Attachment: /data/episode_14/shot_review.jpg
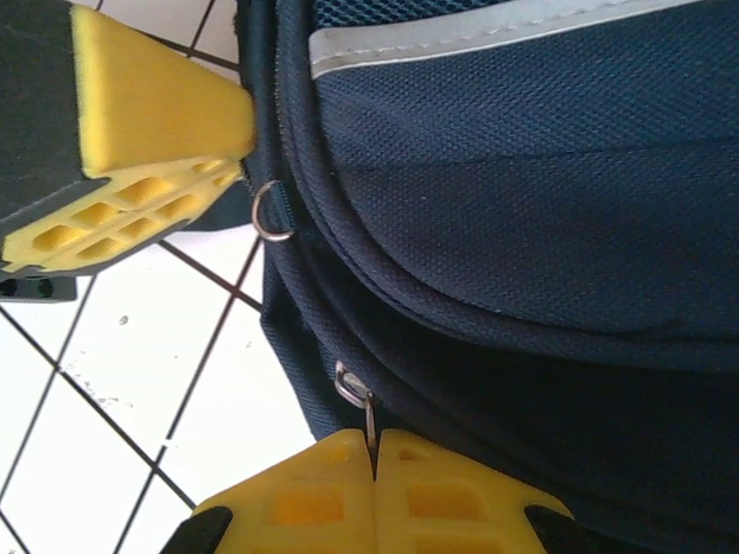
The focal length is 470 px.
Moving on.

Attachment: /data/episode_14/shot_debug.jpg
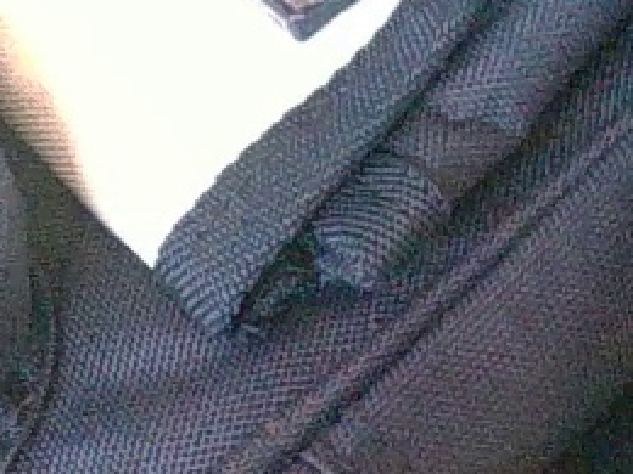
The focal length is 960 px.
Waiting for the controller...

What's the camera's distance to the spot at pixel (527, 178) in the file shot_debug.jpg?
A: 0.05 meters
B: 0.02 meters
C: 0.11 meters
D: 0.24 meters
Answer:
C
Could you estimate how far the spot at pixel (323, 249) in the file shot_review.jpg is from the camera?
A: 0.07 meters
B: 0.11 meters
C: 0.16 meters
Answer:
B
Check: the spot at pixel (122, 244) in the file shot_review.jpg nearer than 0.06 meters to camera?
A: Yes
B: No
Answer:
B
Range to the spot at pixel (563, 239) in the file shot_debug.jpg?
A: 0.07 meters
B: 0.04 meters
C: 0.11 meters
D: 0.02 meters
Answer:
C
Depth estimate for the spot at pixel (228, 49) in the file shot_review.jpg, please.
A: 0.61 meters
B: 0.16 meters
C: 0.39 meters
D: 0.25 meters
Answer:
D
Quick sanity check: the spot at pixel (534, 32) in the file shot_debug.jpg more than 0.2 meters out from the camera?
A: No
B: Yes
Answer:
A
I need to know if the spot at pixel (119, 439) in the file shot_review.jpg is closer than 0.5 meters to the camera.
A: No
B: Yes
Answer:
B
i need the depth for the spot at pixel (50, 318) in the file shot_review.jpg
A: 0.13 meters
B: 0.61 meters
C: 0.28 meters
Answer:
C
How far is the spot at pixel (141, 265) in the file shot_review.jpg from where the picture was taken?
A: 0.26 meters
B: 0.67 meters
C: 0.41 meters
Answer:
A
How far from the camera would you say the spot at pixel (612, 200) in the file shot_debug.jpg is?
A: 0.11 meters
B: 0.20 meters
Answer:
A
